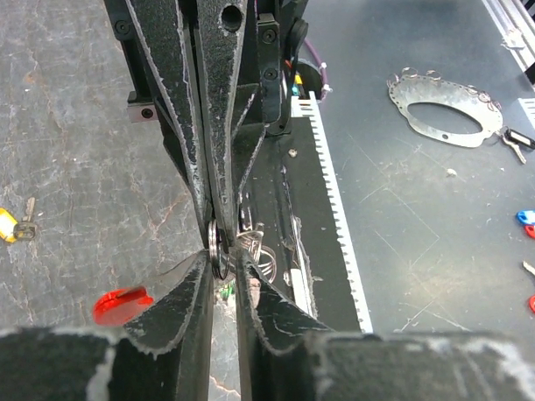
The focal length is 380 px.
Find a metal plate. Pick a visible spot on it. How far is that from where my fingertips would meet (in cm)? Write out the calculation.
Where the fingertips would meet: pixel (223, 258), depth ≈ 14.9 cm
Metal plate: pixel (417, 89), depth ≈ 57.4 cm
Forward = object depth − fingertip depth = 57.4 − 14.9 = 42.5 cm
Right of the fingertips ≈ 29.0 cm
Down from the fingertips ≈ -20.4 cm
Total distance = √(forward² + right² + down²) = √(42.5² + 29.0² + (-20.4)²) = 55.3 cm
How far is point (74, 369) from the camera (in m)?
0.031
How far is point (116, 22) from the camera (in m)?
0.158
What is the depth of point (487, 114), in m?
0.566
